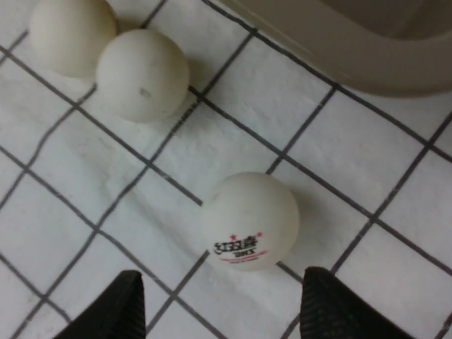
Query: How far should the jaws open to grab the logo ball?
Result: around 3.9 cm
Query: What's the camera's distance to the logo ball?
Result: around 16.5 cm
